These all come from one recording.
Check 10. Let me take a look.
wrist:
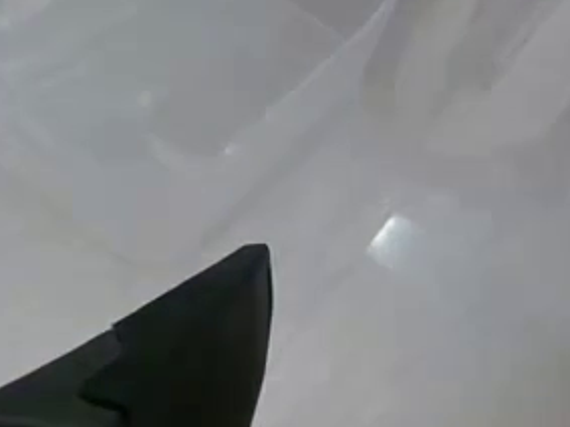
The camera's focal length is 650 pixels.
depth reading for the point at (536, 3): 40.6 cm.
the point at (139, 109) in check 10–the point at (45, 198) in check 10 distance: 6.2 cm.
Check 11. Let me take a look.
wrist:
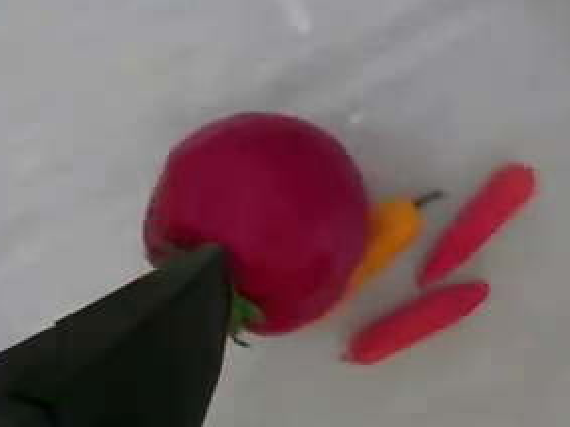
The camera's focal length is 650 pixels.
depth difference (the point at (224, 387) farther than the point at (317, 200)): 6.3 cm.
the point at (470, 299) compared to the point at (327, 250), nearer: The point at (327, 250).
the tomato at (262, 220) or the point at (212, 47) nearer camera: The tomato at (262, 220).
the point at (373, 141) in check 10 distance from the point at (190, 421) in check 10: 26.9 cm.
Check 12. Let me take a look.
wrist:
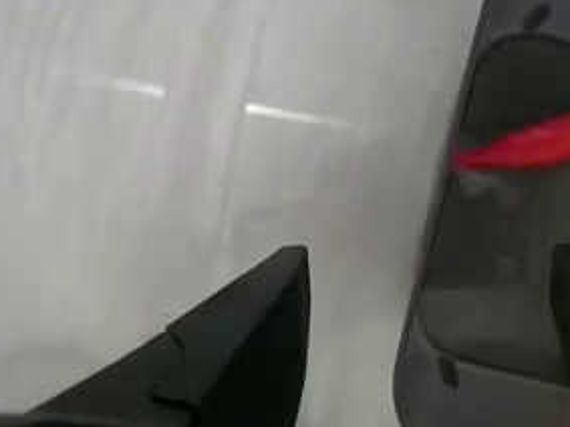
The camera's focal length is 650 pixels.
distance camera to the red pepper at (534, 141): 21.3 cm.
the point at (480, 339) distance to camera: 22.4 cm.
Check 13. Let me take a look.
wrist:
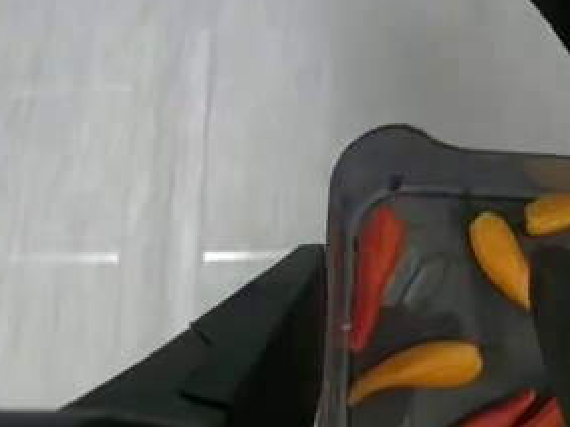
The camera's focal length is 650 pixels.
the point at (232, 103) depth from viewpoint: 29.2 cm.
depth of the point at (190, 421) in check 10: 7.6 cm.
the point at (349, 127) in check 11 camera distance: 23.6 cm.
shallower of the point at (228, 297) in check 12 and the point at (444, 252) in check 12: The point at (228, 297) in check 12.
